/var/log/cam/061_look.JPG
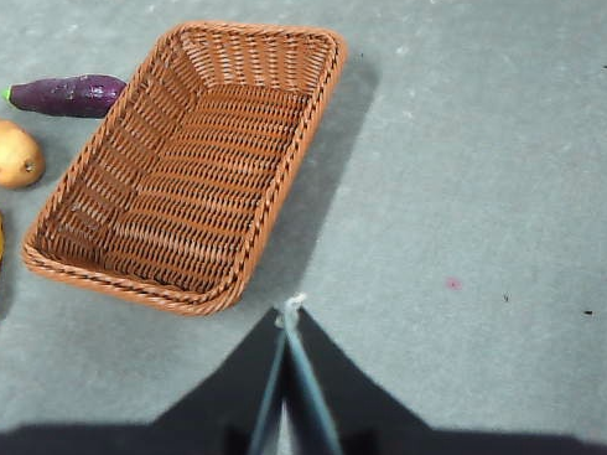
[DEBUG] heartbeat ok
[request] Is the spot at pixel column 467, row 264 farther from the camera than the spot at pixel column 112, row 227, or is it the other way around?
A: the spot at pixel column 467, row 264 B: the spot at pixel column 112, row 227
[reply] B
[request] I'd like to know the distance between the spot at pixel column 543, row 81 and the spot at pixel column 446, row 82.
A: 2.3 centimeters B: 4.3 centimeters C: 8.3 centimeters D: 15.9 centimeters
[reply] C
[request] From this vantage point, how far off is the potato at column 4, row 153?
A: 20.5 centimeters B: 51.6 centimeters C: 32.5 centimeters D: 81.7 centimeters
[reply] B
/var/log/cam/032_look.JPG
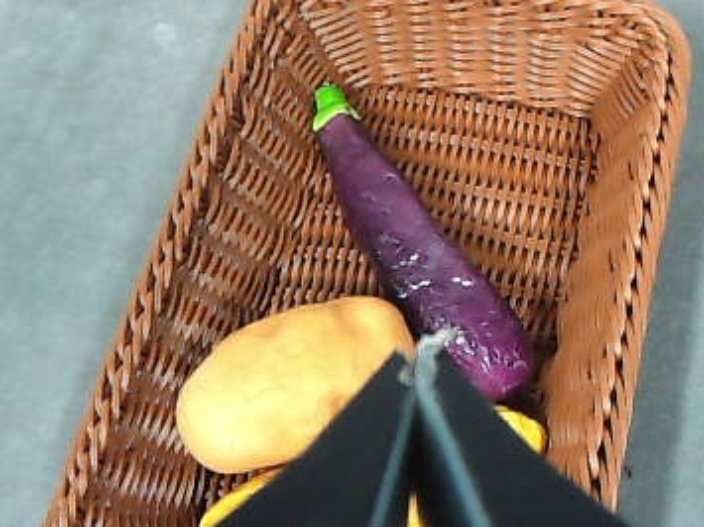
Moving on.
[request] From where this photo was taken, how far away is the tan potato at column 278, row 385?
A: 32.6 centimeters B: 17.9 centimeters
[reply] A
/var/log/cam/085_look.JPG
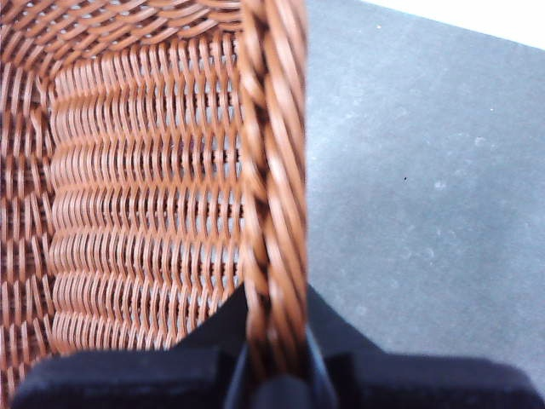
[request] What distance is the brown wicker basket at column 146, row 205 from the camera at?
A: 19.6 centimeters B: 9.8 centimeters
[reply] A
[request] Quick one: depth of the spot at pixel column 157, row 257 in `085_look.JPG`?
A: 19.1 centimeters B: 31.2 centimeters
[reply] A
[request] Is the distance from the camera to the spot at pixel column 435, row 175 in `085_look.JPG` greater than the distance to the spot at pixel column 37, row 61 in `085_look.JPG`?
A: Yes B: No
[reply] A
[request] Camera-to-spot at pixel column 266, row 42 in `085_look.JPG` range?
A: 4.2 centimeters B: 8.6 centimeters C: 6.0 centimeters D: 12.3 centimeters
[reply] B
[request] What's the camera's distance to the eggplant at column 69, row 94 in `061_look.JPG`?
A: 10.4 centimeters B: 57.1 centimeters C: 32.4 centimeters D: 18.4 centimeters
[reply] B
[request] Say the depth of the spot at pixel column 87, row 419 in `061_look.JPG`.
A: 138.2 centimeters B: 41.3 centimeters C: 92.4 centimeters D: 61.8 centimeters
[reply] B
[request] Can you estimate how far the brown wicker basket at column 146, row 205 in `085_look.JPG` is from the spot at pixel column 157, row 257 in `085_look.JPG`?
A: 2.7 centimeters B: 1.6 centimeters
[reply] A
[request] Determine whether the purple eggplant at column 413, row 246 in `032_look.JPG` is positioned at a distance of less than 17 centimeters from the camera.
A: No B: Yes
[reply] A
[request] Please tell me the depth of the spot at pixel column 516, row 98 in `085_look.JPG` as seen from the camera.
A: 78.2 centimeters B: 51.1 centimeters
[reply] B
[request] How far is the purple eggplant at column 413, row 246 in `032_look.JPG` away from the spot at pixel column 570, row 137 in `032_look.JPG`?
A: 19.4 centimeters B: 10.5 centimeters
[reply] B
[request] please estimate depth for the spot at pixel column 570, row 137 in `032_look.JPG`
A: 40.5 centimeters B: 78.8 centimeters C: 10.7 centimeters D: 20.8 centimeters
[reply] A
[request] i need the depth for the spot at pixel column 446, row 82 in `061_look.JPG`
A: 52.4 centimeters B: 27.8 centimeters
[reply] A
